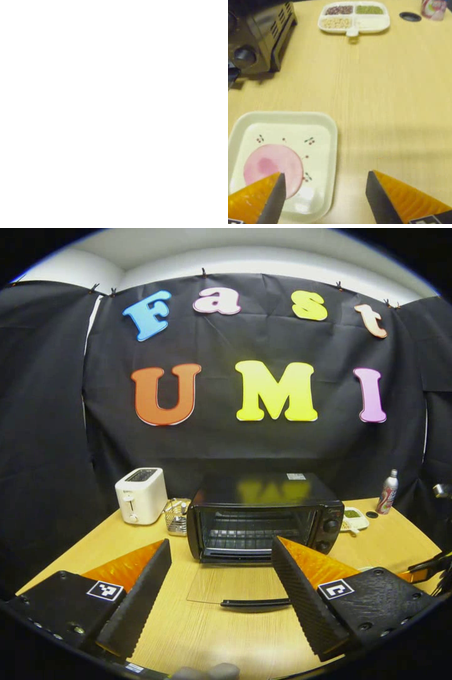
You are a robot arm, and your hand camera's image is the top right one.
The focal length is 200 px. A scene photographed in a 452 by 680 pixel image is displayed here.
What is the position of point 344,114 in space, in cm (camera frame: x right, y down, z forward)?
(0.6, 0.3, 24.8)

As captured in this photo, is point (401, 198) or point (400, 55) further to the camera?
point (400, 55)

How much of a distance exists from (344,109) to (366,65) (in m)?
0.10

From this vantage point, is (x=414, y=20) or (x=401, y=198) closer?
(x=401, y=198)

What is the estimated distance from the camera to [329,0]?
461 millimetres

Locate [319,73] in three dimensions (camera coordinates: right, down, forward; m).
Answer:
(-0.031, -0.070, 0.295)

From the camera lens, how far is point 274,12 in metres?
0.28

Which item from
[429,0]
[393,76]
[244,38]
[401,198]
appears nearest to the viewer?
[401,198]

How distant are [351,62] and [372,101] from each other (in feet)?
0.30

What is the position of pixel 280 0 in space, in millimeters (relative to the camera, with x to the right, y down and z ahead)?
(-112, -244, 296)

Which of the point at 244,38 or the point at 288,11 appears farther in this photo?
the point at 288,11

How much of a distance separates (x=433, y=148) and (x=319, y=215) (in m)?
0.15

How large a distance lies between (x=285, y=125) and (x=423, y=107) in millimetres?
188

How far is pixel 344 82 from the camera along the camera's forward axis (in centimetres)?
27.8

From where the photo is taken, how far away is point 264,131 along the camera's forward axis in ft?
0.79

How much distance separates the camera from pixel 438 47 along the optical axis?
305mm

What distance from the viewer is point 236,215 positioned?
0.253 ft

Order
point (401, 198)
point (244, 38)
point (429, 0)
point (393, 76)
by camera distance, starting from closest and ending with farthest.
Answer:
point (401, 198)
point (244, 38)
point (393, 76)
point (429, 0)

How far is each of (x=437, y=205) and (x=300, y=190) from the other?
15.0 cm

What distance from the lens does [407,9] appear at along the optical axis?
0.40 meters

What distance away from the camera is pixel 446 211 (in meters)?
0.08

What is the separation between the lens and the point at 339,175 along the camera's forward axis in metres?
0.20

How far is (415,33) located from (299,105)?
0.28m
